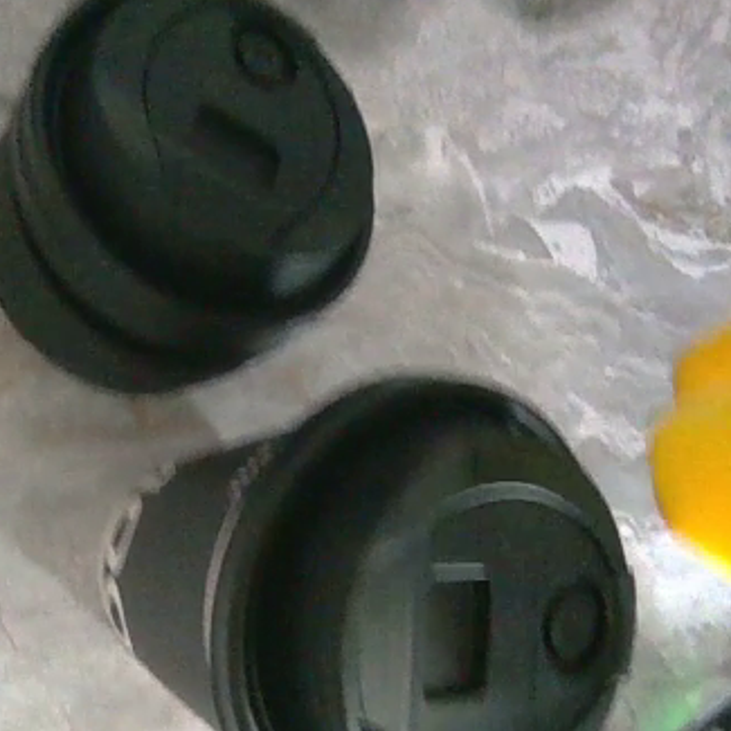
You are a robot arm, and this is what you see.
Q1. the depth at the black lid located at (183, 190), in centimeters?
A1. Depth: 18.2cm.

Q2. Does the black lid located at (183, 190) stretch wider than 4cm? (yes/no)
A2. Yes.

